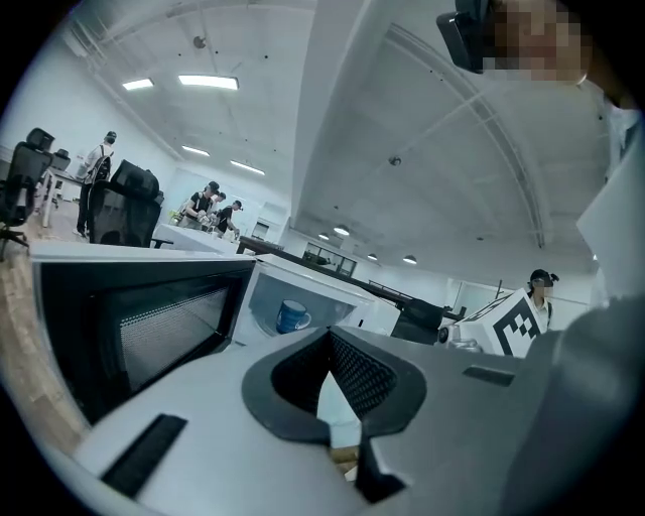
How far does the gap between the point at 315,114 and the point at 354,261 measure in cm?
548.8

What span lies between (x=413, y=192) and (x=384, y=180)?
749 mm

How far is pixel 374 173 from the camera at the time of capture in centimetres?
308.2

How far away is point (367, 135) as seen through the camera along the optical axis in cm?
226.1

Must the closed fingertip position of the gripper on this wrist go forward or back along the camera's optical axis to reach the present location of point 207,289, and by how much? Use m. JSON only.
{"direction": "forward", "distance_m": 0.095}

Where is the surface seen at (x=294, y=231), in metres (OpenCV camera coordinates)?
(-1.114, -0.904, 5.875)

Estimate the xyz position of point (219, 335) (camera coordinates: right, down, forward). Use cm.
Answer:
(-23.1, 18.0, 27.7)

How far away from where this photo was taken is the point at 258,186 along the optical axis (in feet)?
15.832

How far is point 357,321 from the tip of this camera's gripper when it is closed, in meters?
0.342

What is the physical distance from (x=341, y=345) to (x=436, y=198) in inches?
160.07

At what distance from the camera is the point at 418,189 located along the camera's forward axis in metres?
2.962

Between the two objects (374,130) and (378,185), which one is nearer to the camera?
(374,130)

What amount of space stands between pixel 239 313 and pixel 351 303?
0.294 meters

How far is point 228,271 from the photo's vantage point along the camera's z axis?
9.43 inches

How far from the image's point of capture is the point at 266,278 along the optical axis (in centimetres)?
46.3

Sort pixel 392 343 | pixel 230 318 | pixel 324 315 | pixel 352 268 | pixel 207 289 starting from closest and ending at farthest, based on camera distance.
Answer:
1. pixel 392 343
2. pixel 207 289
3. pixel 230 318
4. pixel 324 315
5. pixel 352 268

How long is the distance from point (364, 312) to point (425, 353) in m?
0.378

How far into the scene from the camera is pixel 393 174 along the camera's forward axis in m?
2.888

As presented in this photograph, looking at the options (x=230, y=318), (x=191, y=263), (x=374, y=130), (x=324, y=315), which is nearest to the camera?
(x=191, y=263)

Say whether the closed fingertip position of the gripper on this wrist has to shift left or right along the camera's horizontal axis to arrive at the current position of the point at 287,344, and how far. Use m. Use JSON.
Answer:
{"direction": "left", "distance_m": 0.028}

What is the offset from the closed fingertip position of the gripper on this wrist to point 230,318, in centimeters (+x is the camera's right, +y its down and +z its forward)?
(-22.1, 9.6, 19.3)

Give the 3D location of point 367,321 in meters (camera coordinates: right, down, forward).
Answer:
(0.126, 0.194, 0.404)

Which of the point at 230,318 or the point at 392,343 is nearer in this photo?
the point at 392,343

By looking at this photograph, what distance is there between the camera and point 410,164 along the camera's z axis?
97.37 inches

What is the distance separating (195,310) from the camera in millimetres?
189

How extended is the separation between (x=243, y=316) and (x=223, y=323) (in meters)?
0.071

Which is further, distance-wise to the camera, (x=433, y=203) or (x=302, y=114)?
(x=433, y=203)
